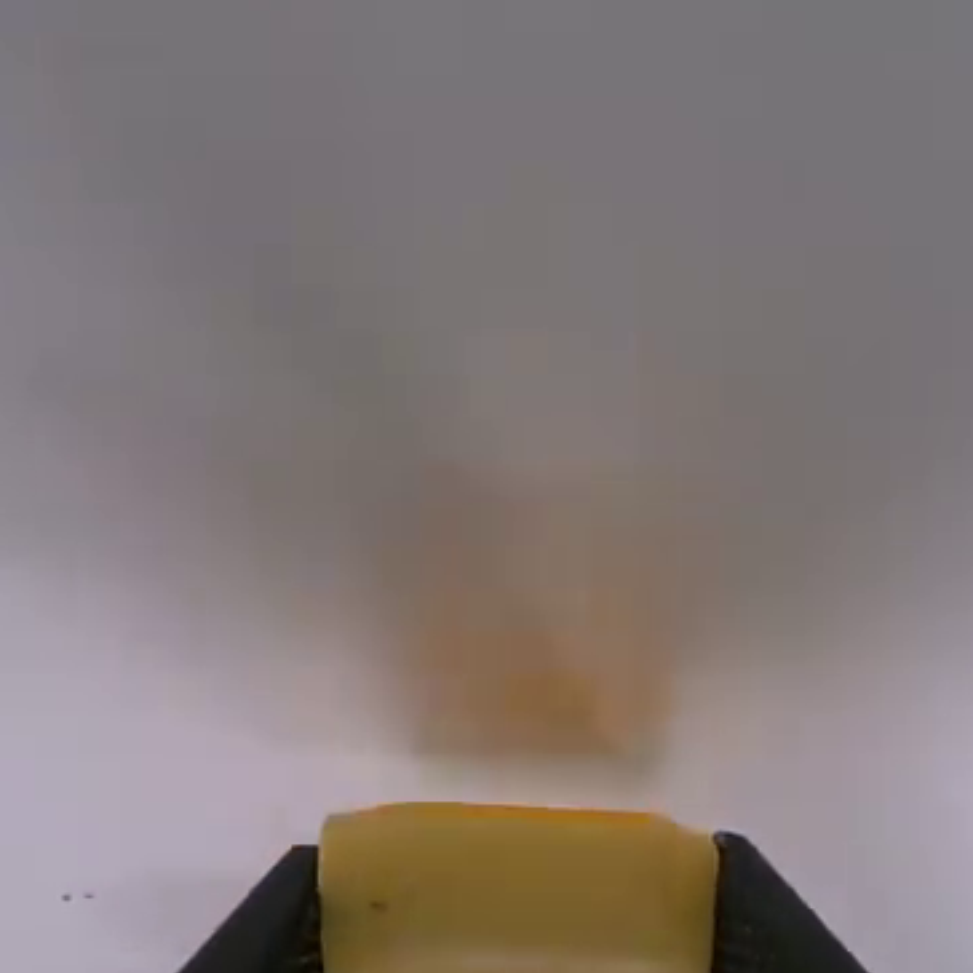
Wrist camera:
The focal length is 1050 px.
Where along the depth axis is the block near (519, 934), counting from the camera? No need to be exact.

Depth: 81 mm.

